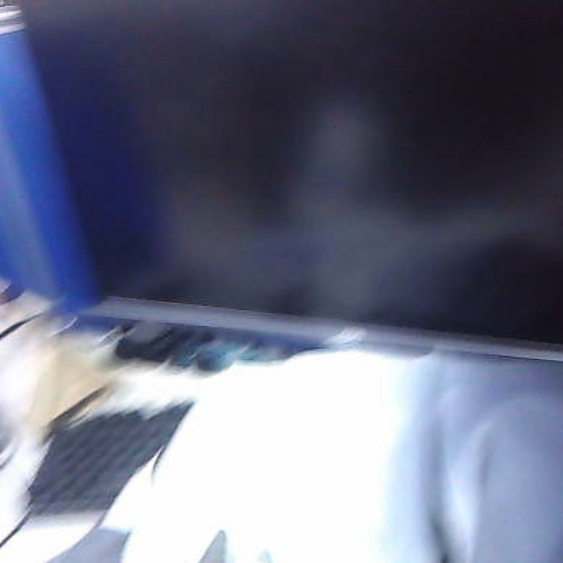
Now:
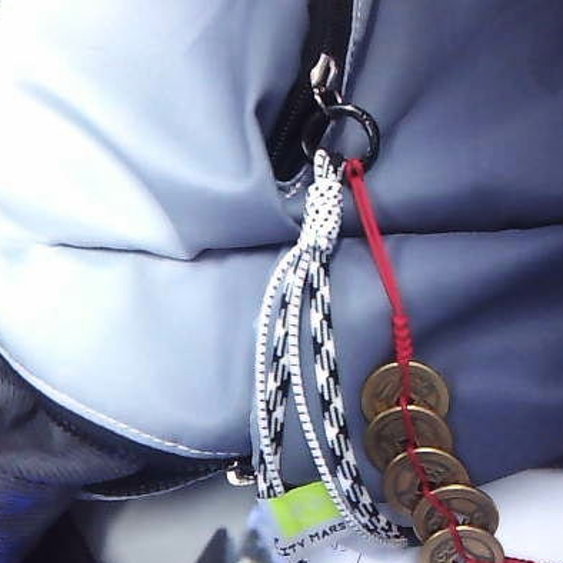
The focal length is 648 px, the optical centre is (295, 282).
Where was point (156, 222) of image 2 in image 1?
out of view
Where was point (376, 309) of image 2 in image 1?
out of view
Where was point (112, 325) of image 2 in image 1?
out of view
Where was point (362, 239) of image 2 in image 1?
out of view
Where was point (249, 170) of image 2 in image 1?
out of view
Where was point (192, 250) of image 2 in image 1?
out of view
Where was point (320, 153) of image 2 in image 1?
out of view
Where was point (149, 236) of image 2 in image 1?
out of view
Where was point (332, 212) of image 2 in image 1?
out of view
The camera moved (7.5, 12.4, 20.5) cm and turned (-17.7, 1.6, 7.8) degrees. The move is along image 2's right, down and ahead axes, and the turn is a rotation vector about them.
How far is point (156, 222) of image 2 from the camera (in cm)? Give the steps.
Same point in image 1: out of view, so can't triangulate
Estimated depth ≈ 21.0 cm
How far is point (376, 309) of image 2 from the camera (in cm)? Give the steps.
Same point in image 1: out of view, so can't triangulate
Estimated depth ≈ 17.7 cm
